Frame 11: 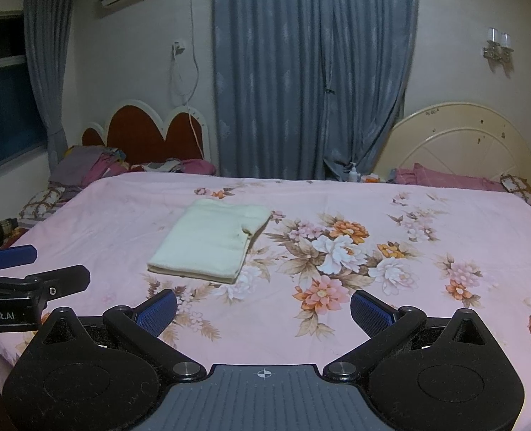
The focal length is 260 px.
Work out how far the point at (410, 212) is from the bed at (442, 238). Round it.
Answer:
14 centimetres.
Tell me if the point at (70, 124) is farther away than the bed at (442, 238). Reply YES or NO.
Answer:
YES.
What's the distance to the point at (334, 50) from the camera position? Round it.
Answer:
145 centimetres.
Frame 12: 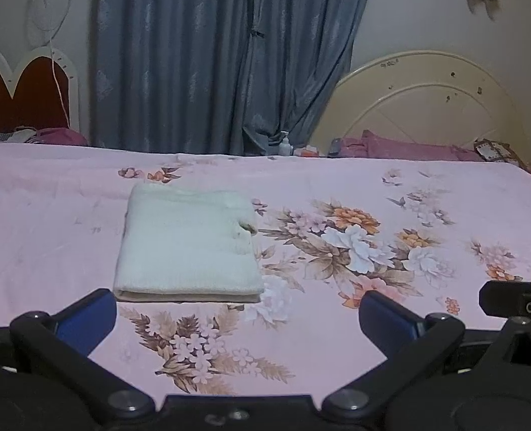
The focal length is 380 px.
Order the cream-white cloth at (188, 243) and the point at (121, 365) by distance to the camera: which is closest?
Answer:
The point at (121, 365).
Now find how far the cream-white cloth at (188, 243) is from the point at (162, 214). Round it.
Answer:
8 centimetres.
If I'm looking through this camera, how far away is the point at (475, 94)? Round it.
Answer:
205 centimetres.
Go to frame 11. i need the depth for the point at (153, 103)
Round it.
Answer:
184 centimetres.
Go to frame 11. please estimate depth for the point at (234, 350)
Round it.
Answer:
32 centimetres.
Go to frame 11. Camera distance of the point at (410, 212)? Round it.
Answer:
65 centimetres.
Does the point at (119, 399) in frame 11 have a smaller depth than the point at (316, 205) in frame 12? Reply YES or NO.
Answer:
YES.
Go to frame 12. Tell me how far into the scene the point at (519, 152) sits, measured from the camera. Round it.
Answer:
231 centimetres.
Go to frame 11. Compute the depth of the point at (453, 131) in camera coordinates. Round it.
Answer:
152 centimetres.
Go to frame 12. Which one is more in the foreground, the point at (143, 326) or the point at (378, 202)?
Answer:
The point at (143, 326).
